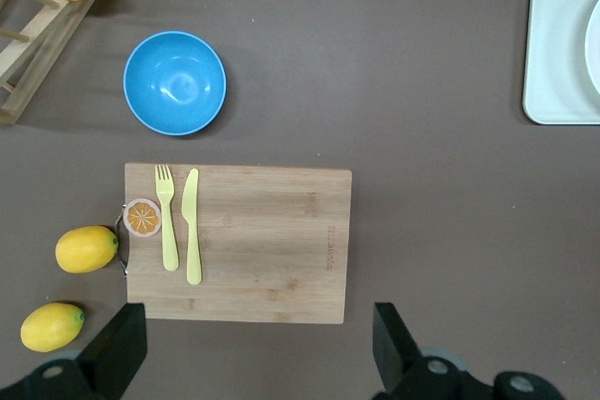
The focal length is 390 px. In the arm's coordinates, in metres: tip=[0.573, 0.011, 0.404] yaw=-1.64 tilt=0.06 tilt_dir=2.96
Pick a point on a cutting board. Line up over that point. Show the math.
Cutting board: at (274, 225)
Where the gripper would land: (279, 166)
Error right in the image ≈ -0.010 m
Error up in the image ≈ -0.086 m
Image right, in the arm's axes = (cos(yaw), sin(yaw)) = (cos(-1.64), sin(-1.64)) = (-0.069, -0.998)
Image up, in the arm's axes = (-sin(yaw), cos(yaw)) = (0.998, -0.069)
Move = error right · image right + error up · image up = -0.010 · (-0.069, -0.998) + (-0.086) · (0.998, -0.069) = (-0.085, 0.016) m
Target = tip + move = (0.573, 0.011) + (-0.085, 0.016) = (0.488, 0.027) m
Length of the move = √((-0.085)² + 0.016²) = 0.086 m
Lined up before moving (within 0.02 m)? 0.086 ≥ 0.02, so no
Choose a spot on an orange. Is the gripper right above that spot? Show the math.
Orange: at (140, 216)
Where the gripper would land: (279, 166)
Error right in the image ≈ -0.205 m
Error up in the image ≈ -0.068 m
Image right, in the arm's axes = (cos(yaw), sin(yaw)) = (cos(-1.64), sin(-1.64)) = (-0.069, -0.998)
Image up, in the arm's axes = (-sin(yaw), cos(yaw)) = (0.998, -0.069)
Move = error right · image right + error up · image up = -0.205 · (-0.069, -0.998) + (-0.068) · (0.998, -0.069) = (-0.054, 0.209) m
Target = tip + move = (0.573, 0.011) + (-0.054, 0.209) = (0.519, 0.220) m
Length of the move = √((-0.054)² + 0.209²) = 0.216 m
Lined up (within 0.02 m)? 0.216 ≥ 0.02, so no
